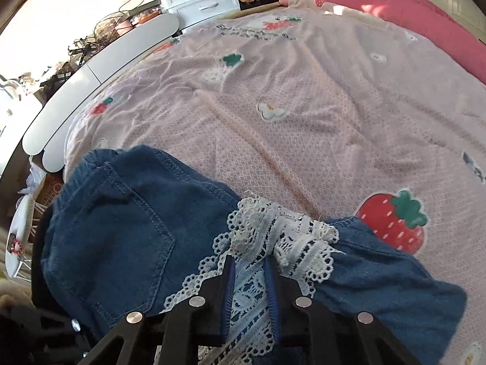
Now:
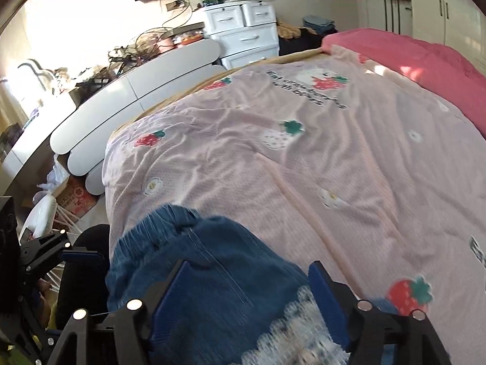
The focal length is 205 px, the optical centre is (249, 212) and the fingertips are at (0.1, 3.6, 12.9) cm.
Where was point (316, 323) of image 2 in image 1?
[253, 258]
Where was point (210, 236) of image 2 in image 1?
[126, 166]
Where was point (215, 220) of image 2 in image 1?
[133, 149]
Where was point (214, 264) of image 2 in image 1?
[130, 196]
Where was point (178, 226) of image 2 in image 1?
[100, 164]
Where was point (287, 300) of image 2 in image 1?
[216, 232]
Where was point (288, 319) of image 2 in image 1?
[219, 255]
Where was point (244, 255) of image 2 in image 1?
[162, 180]
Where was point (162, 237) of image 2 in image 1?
[84, 179]
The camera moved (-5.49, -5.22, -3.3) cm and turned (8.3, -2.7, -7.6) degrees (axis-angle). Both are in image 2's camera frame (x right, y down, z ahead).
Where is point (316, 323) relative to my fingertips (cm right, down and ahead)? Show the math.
In image 1: (253, 258)
Lens distortion: too large to triangulate
Depth ≈ 14.4 cm
Right of the camera ≈ 5.5 cm
Down from the camera ≈ 9.1 cm
From the fingertips = (right, down, depth) − fingertips = (5.5, 9.1, 14.4) − (0.1, 3.6, 12.9) = (5.4, 5.5, 1.5) cm
Between the fingers? no
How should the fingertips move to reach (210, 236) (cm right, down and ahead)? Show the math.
In image 1: (126, 166)
Lens distortion: too large to triangulate
Depth ≈ 19.2 cm
Right of the camera = (x − centre x) × depth ÷ focal length = (210 − 249) × 19.2 ÷ 205 = -3.7 cm
Down from the camera = (y − centre y) × depth ÷ focal length = (236 − 212) × 19.2 ÷ 205 = 2.2 cm
From the fingertips = (right, down, depth) − fingertips = (-3.7, 2.2, 19.2) − (0.1, 3.6, 12.9) = (-3.8, -1.4, 6.3) cm
Between the fingers? no
